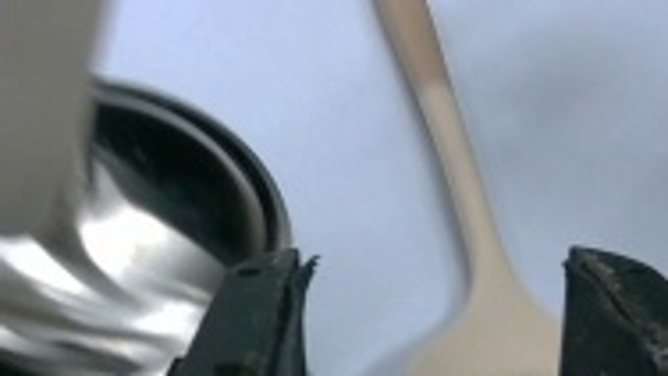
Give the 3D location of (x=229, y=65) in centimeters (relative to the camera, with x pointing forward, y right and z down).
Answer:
(33.9, -4.4, -5.2)

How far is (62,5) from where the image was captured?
129 millimetres

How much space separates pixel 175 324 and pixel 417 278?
0.289 feet

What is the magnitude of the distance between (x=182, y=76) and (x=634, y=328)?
10.67 inches

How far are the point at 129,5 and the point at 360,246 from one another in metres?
0.16

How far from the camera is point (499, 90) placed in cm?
37.0

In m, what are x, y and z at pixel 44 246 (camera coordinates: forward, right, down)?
(0.245, -0.090, 0.019)

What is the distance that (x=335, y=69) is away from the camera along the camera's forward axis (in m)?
0.35

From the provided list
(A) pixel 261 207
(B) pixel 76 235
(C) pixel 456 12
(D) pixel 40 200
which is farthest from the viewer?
(C) pixel 456 12

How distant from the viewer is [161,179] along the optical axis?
276mm

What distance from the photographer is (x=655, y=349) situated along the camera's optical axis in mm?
75

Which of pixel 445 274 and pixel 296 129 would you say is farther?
pixel 296 129

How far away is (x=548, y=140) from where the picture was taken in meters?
0.35

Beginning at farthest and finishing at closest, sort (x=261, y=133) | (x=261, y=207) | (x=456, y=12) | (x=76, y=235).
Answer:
1. (x=456, y=12)
2. (x=261, y=133)
3. (x=261, y=207)
4. (x=76, y=235)

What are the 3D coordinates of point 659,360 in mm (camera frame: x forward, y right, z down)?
(73, 32, 17)

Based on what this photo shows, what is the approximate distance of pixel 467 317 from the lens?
0.856 feet

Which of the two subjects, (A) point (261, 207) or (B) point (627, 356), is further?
(A) point (261, 207)

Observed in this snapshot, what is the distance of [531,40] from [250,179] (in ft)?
0.64

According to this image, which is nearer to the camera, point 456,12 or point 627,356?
point 627,356

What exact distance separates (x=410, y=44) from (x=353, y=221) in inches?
4.14

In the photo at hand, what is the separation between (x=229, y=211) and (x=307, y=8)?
0.15 metres

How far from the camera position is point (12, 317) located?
22.7cm

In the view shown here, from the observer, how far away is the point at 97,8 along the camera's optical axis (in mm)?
129
